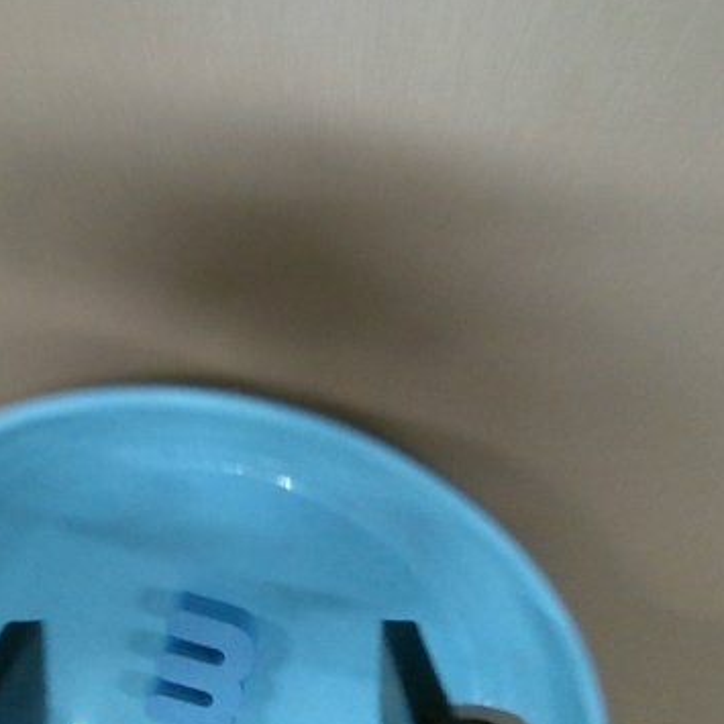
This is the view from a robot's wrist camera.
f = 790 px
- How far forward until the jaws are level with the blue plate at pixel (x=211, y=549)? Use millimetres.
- 30 mm
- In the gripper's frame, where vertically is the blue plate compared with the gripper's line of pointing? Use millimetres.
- Up: 12 mm
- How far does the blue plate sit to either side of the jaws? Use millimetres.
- Left: 2 mm
